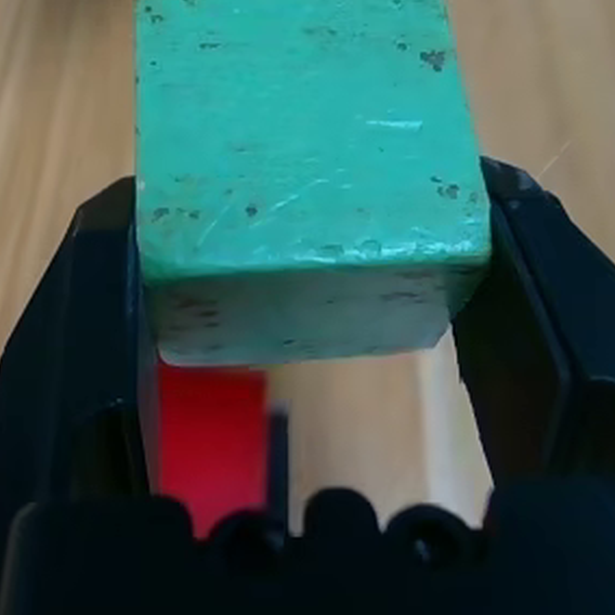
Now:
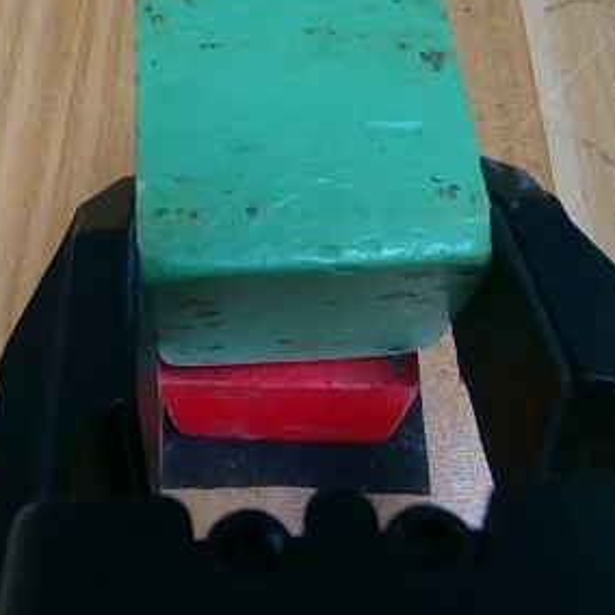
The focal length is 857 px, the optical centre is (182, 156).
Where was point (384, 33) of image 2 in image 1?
moved
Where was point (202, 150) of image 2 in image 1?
moved
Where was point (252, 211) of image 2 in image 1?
moved
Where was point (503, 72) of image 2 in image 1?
hidden
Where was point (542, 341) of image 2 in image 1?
on the gripper
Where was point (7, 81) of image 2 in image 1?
out of view
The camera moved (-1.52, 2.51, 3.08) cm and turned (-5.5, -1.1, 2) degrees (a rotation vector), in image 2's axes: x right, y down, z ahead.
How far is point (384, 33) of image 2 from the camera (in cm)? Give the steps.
In image 1: it moved, so can't triangulate
Estimated depth ≈ 10.5 cm
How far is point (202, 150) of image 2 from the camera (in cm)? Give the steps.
In image 1: it moved, so can't triangulate
Estimated depth ≈ 9.8 cm
